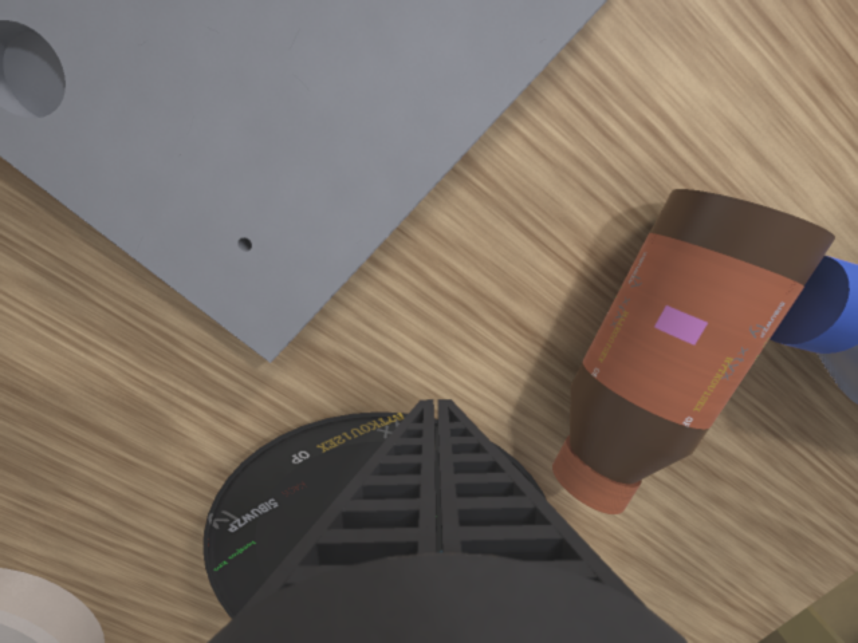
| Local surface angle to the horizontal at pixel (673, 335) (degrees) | 39° |
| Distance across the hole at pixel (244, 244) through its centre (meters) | 0.005 metres |
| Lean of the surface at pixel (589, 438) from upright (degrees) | 26° |
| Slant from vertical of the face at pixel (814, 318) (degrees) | 0° |
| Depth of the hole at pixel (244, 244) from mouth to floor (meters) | 0.006 metres |
